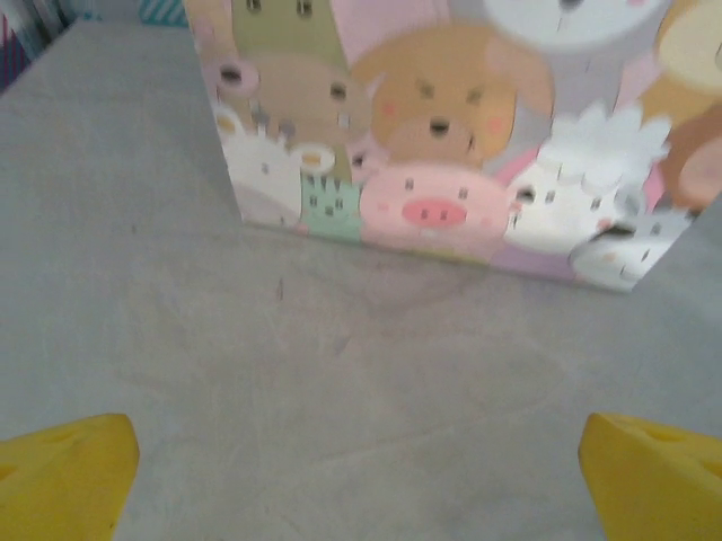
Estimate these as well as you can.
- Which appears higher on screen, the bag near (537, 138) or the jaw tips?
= the bag near (537, 138)
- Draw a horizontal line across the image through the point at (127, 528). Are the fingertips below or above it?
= above
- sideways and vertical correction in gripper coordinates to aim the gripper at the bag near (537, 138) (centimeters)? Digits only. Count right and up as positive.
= [+6.8, +4.5]
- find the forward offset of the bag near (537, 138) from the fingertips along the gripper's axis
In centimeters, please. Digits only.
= 10.1
